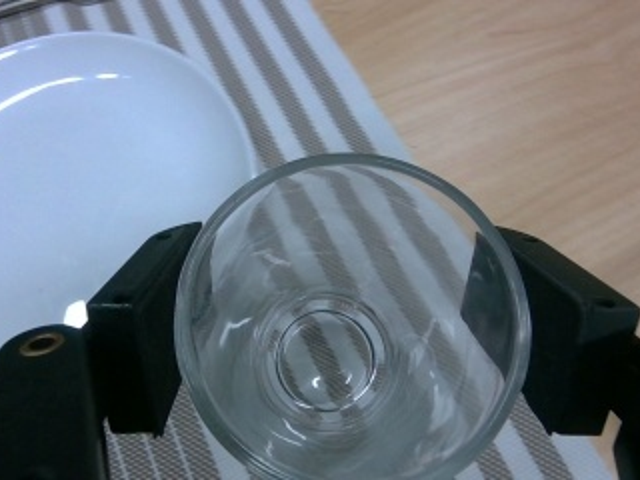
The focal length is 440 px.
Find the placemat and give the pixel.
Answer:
(297, 91)

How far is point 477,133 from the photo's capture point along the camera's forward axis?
24.2 centimetres

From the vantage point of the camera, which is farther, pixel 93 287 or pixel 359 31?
pixel 359 31

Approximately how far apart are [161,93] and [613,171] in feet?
0.811

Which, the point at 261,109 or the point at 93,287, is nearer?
the point at 93,287

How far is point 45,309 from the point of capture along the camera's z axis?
0.666 ft

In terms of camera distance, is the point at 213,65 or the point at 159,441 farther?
the point at 213,65

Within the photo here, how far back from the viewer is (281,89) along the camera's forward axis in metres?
0.249

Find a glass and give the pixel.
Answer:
(351, 323)

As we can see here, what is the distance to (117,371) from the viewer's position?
0.238 feet

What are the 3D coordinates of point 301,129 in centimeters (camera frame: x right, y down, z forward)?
(-1.1, -6.2, 24.1)

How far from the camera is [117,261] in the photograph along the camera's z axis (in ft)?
0.692

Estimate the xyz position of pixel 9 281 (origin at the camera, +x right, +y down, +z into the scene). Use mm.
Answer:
(-154, 20, 207)

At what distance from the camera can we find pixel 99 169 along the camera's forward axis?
8.94 inches

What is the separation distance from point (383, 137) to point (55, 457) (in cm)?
21.8

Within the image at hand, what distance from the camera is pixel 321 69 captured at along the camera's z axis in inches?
9.98

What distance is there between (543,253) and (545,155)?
0.568 ft

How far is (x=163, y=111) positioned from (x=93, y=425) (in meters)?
0.213

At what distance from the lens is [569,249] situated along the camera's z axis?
0.222m
